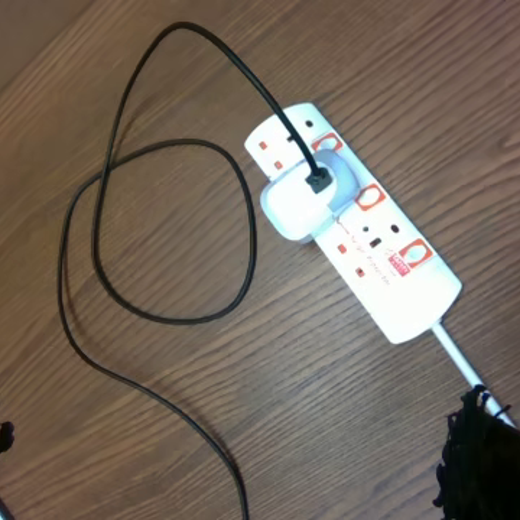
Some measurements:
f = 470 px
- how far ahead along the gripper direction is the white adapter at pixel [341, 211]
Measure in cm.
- 26.4 cm
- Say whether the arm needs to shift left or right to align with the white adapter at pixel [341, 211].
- right
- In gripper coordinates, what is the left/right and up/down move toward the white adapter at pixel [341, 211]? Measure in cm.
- right by 8.6 cm and down by 4.4 cm
